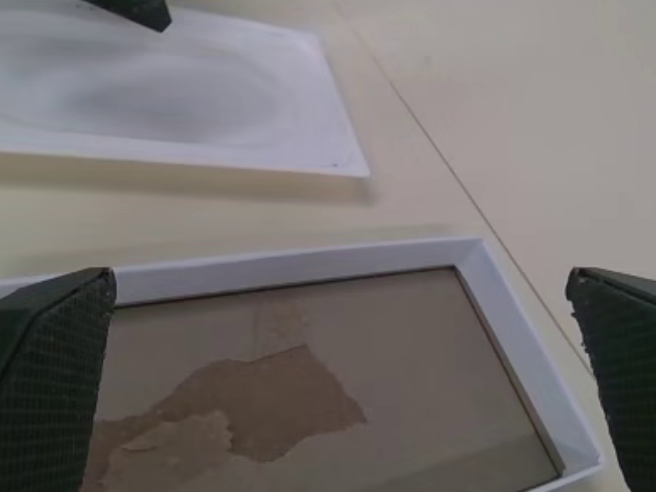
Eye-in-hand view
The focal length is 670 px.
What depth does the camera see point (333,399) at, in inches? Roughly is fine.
The depth is 8 inches.
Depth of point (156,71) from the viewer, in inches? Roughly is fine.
Depth: 10 inches.
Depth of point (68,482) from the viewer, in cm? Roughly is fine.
Close to 8 centimetres.
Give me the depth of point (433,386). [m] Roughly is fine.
It's 0.22 metres away.
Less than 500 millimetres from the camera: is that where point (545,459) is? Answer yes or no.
yes
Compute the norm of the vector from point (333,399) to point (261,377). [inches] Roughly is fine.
About 1 inch.
